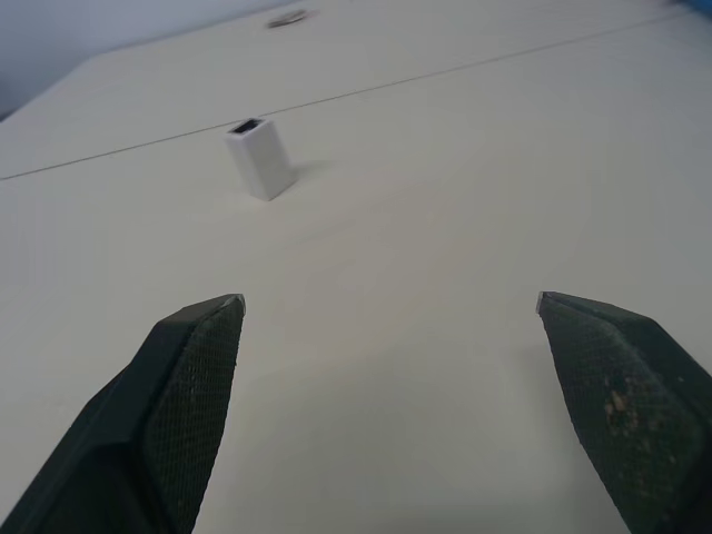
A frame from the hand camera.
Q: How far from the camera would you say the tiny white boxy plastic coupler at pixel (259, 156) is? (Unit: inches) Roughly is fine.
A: 9
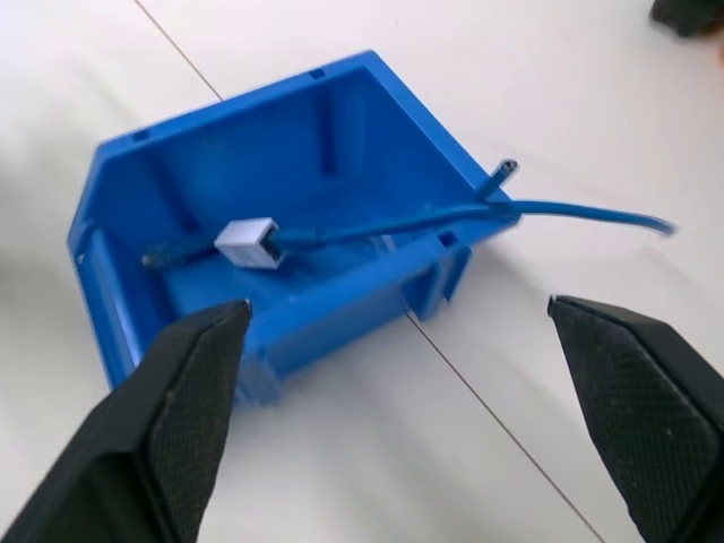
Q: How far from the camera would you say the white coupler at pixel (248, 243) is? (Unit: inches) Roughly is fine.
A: 9
